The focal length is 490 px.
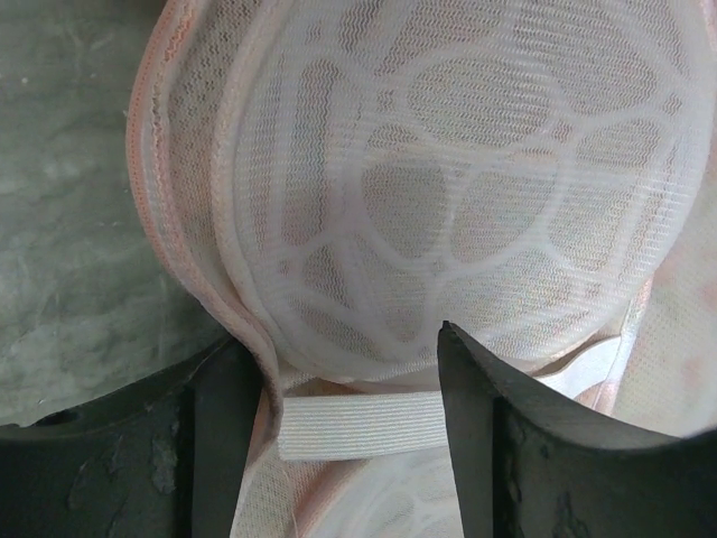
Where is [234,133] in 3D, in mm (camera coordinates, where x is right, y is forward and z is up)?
(-31, 123, 34)

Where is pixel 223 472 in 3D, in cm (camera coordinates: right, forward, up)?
(-3.1, 11.0, -4.6)

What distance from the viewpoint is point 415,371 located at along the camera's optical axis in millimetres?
173

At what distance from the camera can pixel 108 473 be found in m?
0.062

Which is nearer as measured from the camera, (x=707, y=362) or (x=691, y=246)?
(x=691, y=246)

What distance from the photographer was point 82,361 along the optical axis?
134mm

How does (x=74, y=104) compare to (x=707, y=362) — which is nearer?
(x=74, y=104)

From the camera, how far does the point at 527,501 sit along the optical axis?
0.065 meters

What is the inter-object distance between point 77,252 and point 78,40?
5.0cm

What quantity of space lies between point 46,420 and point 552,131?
0.510 ft

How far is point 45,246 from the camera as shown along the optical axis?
121 mm

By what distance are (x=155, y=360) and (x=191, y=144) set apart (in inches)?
2.55

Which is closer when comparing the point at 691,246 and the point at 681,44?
the point at 681,44

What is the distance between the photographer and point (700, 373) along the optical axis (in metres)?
0.269

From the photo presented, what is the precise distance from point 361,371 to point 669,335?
0.585ft

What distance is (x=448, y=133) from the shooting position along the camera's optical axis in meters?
0.146

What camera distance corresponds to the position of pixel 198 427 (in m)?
0.093

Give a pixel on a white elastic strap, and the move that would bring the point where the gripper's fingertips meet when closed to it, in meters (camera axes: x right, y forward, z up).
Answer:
[361, 423], offset (0.004, 0.019, -0.035)
